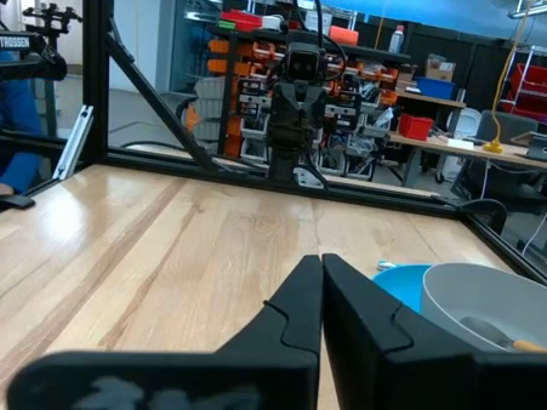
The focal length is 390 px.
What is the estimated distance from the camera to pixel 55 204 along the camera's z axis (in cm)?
54.6

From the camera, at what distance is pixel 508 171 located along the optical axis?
266.1cm

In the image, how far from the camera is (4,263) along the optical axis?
0.400 m

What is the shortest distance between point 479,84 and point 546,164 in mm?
2351

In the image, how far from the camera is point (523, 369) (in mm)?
34

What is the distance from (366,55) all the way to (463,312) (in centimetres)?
201.7

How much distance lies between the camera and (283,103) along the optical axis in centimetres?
56.2

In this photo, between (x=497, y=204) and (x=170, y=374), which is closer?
(x=170, y=374)

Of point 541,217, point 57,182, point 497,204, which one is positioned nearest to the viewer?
point 57,182

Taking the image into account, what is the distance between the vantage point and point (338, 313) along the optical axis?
81 millimetres

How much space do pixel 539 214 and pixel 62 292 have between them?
3.363 metres

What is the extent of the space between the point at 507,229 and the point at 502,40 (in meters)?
2.301

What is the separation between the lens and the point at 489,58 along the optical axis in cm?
419.8

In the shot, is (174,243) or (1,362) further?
(174,243)

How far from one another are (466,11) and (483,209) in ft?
14.806

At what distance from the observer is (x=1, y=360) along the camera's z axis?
287 millimetres

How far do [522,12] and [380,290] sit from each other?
5.413 meters

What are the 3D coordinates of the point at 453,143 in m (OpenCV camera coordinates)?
(1.101, -0.376, 2.375)

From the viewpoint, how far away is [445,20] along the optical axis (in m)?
4.315

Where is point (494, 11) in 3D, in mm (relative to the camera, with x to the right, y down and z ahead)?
(2464, -2160, 4288)

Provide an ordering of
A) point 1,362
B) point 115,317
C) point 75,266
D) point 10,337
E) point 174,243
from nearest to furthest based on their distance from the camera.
point 1,362
point 10,337
point 115,317
point 75,266
point 174,243

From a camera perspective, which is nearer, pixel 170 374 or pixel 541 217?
pixel 170 374

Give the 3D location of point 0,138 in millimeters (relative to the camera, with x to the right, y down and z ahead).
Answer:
(-517, -125, 745)
